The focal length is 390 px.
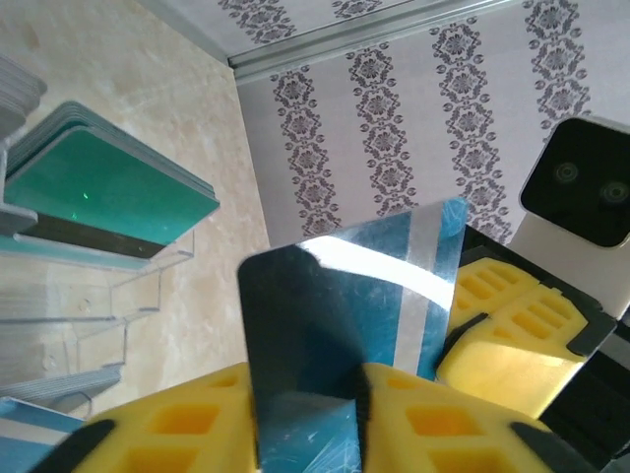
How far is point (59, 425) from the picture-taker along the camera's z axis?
16.4cm

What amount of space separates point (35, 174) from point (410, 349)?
0.12 m

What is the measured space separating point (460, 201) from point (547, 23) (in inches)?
25.53

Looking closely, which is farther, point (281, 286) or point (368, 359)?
point (368, 359)

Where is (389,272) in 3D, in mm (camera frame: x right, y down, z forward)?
(17, 7, 81)

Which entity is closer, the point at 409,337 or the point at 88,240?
the point at 409,337

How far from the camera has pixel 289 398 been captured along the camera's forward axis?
77 millimetres

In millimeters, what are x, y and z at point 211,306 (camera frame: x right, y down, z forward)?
(-101, 70, 403)

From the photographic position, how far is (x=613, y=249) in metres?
0.15

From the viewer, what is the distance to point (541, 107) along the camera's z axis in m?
0.58

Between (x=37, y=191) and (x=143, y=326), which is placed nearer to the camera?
(x=37, y=191)

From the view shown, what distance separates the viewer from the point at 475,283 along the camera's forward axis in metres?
0.13

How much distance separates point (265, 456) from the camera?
79 mm

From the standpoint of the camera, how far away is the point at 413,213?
0.08 meters

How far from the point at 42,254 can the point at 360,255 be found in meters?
0.13

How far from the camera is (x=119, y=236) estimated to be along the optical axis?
0.16 metres

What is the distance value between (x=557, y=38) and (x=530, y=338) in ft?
2.07

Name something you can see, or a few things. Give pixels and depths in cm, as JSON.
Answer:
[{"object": "blue credit card", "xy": [334, 304], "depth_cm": 7.5}]
